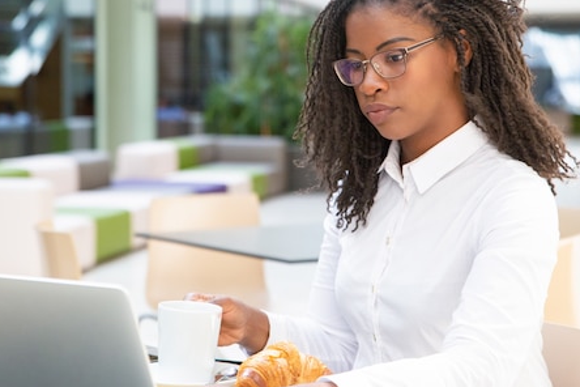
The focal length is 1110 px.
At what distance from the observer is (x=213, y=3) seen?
16927 mm

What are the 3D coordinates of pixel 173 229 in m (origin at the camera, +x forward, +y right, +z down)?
(4.39, -0.46, 0.14)

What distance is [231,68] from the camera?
17970mm

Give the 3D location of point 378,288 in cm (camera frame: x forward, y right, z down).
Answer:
(166, 13, 14)

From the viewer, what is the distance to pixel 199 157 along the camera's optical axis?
481 inches

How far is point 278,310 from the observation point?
166 inches

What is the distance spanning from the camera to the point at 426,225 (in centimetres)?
166

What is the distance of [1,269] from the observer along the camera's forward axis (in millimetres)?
6657

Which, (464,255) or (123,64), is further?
(123,64)

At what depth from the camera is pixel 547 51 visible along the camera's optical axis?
29.5 m

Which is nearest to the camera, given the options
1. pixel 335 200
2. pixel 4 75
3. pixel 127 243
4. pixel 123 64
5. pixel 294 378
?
pixel 294 378

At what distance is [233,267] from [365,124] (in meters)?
2.60

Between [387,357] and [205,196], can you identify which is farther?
[205,196]

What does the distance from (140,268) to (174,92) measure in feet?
26.9

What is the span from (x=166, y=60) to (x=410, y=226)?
45.3 ft

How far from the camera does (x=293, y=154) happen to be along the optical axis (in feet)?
44.0

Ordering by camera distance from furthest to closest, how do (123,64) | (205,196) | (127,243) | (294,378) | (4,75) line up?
(123,64) → (4,75) → (127,243) → (205,196) → (294,378)

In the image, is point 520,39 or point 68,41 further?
point 68,41

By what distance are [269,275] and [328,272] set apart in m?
5.47

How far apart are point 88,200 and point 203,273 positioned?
4.54m

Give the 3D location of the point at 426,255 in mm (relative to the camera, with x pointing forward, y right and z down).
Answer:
(1625, 198, 90)

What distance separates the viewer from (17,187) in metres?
6.70

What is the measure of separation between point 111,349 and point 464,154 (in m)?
0.74
